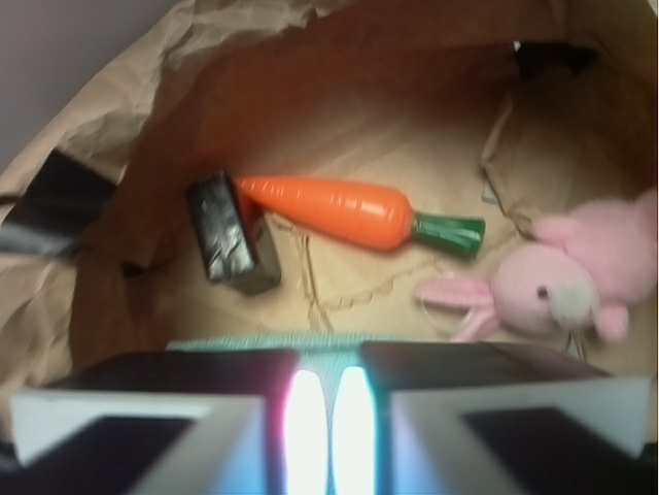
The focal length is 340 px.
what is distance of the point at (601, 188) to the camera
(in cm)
approx. 14.3 centimeters
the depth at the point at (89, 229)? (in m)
approx. 0.100 meters
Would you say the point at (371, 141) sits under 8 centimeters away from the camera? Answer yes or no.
no
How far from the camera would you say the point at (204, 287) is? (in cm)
approx. 18.1 centimeters
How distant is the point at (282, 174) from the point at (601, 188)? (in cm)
approx. 15.3 centimeters
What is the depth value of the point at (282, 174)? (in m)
approx. 0.184 meters
